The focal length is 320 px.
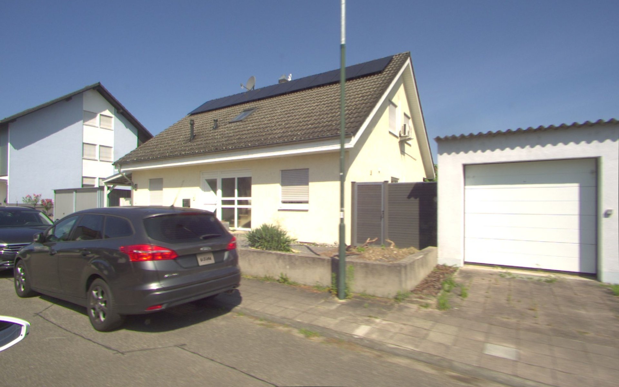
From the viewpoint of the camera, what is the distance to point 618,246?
5.76 meters

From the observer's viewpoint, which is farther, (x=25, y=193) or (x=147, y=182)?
(x=25, y=193)

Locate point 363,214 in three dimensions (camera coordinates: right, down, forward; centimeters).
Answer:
(156, 42, 917)

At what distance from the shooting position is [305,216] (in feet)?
32.9

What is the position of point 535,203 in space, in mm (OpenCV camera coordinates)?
(4768, 91, 6695)

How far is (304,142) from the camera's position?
9.28 metres

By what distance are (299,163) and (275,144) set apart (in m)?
0.98

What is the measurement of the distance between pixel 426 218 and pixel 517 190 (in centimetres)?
210

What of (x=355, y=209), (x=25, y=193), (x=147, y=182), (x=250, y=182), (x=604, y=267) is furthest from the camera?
(x=25, y=193)

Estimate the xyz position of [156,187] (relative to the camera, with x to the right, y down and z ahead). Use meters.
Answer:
(-7.01, -0.54, 14.50)

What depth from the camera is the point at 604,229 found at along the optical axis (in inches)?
232

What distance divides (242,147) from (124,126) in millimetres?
25204

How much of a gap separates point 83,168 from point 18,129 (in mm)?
4827

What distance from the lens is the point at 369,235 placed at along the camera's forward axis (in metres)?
9.03

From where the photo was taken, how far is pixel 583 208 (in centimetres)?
626

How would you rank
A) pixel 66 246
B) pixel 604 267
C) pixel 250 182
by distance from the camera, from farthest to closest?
pixel 250 182 > pixel 604 267 > pixel 66 246

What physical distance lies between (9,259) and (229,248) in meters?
5.48

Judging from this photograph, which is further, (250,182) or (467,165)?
(250,182)

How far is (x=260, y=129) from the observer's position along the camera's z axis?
11.6m

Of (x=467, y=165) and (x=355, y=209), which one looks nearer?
(x=467, y=165)

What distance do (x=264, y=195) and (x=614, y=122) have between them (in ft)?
29.2

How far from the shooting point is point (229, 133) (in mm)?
12474

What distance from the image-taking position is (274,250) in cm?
738
